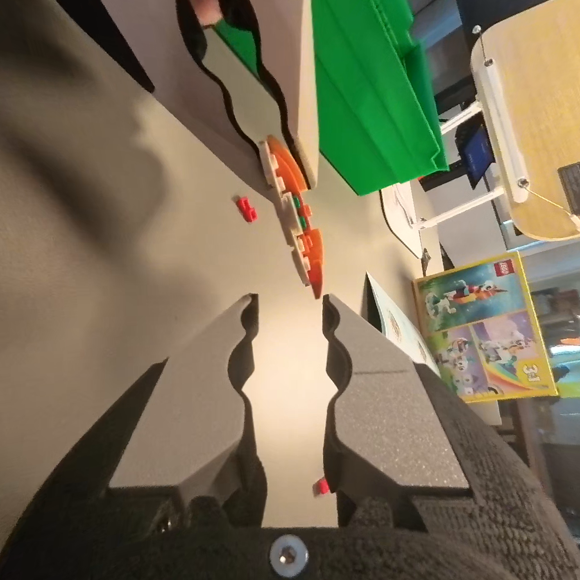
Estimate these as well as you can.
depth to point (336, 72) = 0.292m.
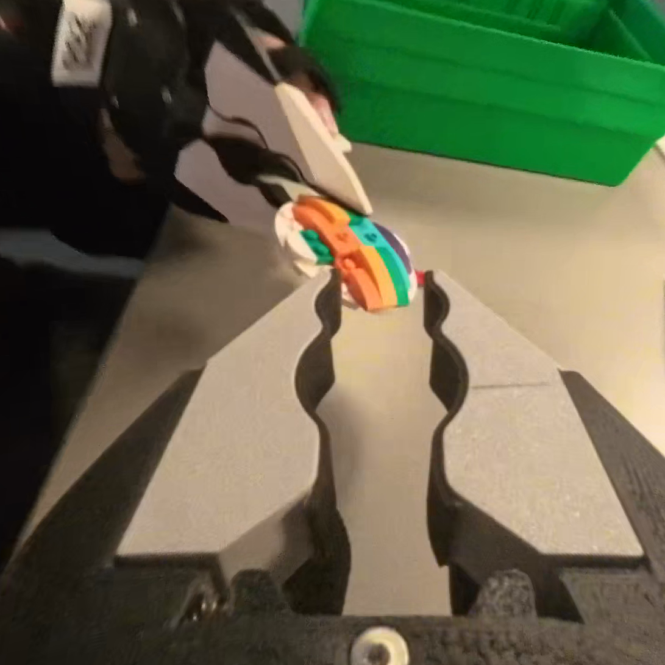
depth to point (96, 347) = 0.371m.
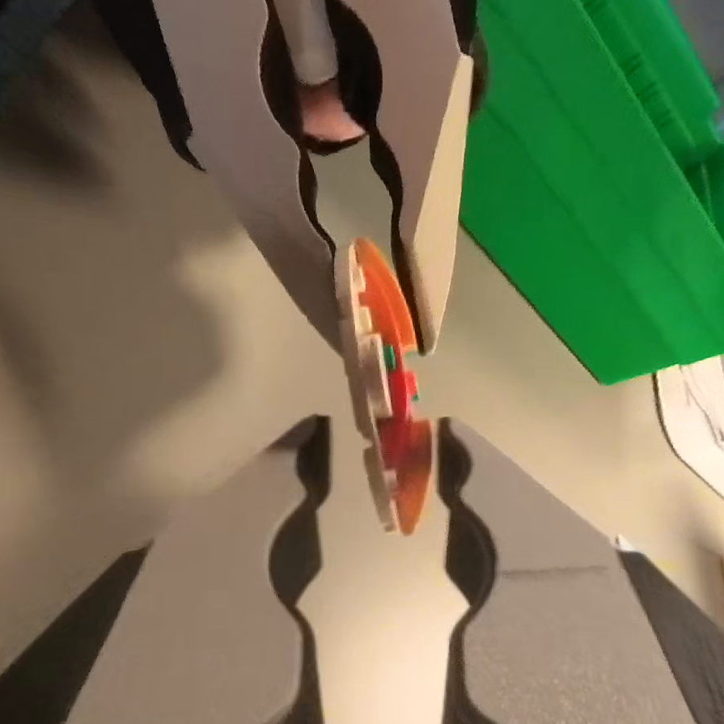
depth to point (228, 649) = 0.075m.
